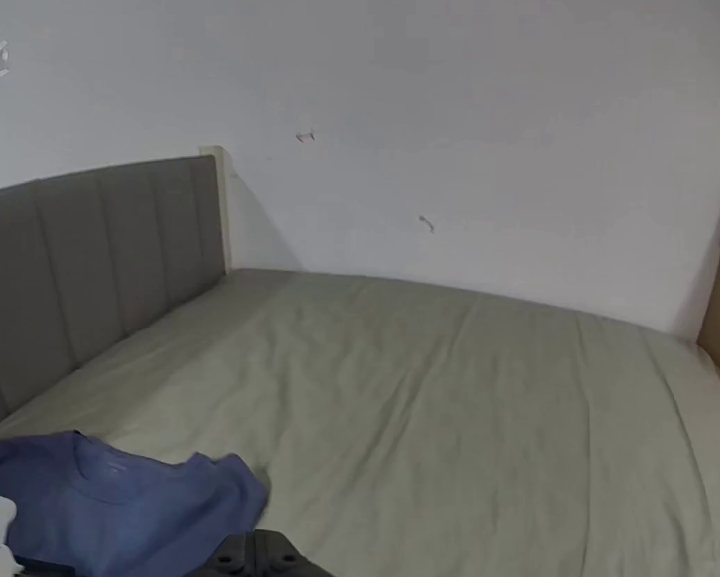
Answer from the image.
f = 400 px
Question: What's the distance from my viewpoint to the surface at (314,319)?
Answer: Around 823mm.

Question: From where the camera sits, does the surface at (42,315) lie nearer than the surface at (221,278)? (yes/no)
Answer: Yes.

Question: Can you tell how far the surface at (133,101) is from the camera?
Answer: Around 1091mm.

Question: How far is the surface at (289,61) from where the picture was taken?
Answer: Around 994mm.

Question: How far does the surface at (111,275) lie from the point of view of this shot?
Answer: Around 668mm.

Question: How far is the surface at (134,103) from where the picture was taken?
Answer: Around 1093mm.

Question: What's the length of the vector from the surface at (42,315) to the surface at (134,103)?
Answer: Around 912mm.

